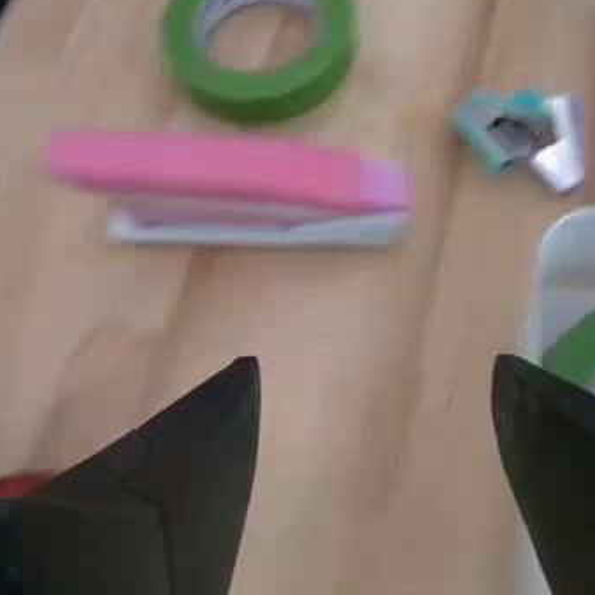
How far forward is the pink stapler, measured from the fingertips along where the gripper points?
Answer: 6.8 inches
What left-right shift would put the TCP in line with the pink stapler?
Answer: 2.1 inches left
